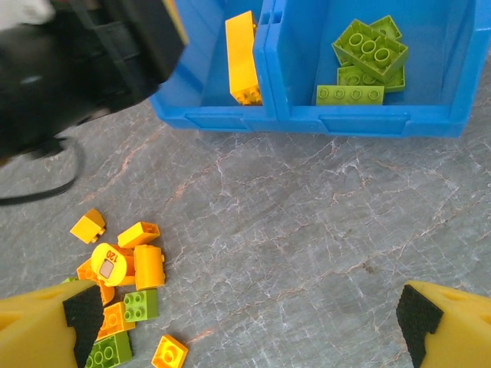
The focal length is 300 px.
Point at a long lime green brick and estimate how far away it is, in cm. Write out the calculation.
Pixel: (330, 95)
Endpoints: (317, 95), (383, 95)
Size in the image = 383 − 317 = 66 px
Real size ≈ 6.1 cm
Distance from the camera = focal length × real size ÷ size in the image = 300 × 6.1 ÷ 66 = 27.7 cm
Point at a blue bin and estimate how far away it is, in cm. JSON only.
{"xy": [302, 31], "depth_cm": 29.0}
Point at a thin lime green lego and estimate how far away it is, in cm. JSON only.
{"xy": [111, 352], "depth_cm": 34.0}
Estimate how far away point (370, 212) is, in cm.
28.5
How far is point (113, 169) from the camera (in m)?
0.44
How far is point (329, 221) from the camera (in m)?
0.30
